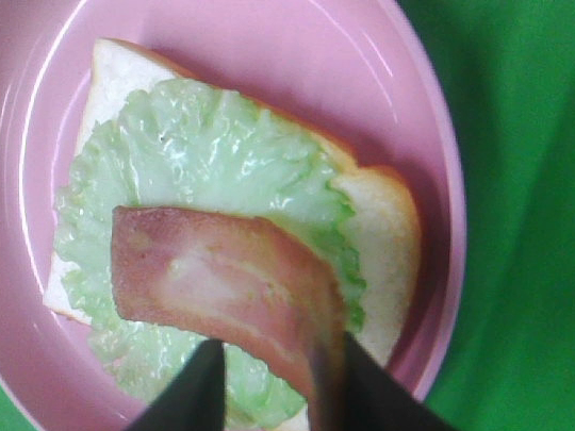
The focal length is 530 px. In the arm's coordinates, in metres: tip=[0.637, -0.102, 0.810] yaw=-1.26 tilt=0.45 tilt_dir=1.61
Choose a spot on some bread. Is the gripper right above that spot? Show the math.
Bread: pixel (384, 231)
Going straight down, the gripper lands at: (343, 286)
Gap right in the image ≈ 0.017 m
Gap up in the image ≈ 0.026 m
Image right, in the arm's axes = (cos(yaw), sin(yaw)) = (cos(-1.26), sin(-1.26)) = (0.306, -0.952)
Image up, in the arm's axes = (-sin(yaw), cos(yaw)) = (0.952, 0.306)
Move = gap right × image right + gap up × image up = 0.017 × (0.306, -0.952) + 0.026 × (0.952, 0.306) = (0.030, -0.008) m
Target = tip + move = (0.637, -0.102) + (0.030, -0.008) = (0.667, -0.110) m
Distance to move = √(0.030² + (-0.008)²) = 0.031 m
Lined up (within 0.02 m)? 0.031 ≥ 0.02, so no
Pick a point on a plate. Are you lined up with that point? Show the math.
Plate: pixel (344, 64)
Going straight down, the gripper lands at: (343, 286)
Gap right in the image ≈ -0.003 m
Gap up in the image ≈ 0.071 m
Image right, in the arm's axes = (cos(yaw), sin(yaw)) = (cos(-1.26), sin(-1.26)) = (0.306, -0.952)
Image up, in the arm's axes = (-sin(yaw), cos(yaw)) = (0.952, 0.306)
Move = gap right × image right + gap up × image up = -0.003 × (0.306, -0.952) + 0.071 × (0.952, 0.306) = (0.067, 0.025) m
Target = tip + move = (0.637, -0.102) + (0.067, 0.025) = (0.704, -0.077) m
Distance to move = √(0.067² + 0.025²) = 0.072 m
Lined up (within 0.02 m)? 0.072 ≥ 0.02, so no
